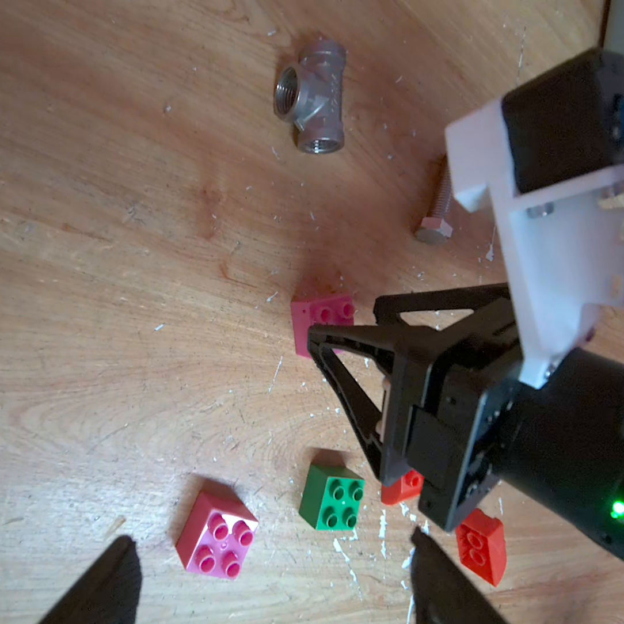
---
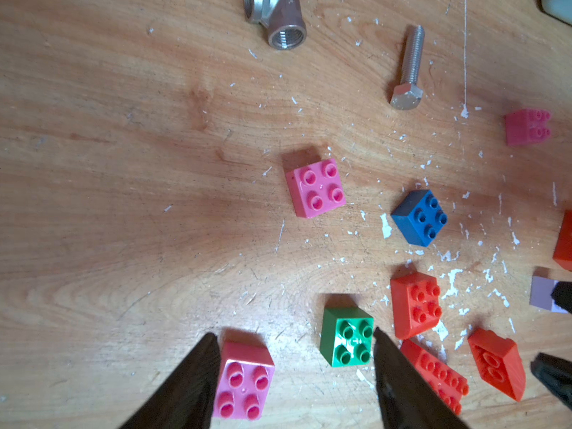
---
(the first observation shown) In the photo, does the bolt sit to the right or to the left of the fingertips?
right
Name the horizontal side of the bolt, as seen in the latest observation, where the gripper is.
left
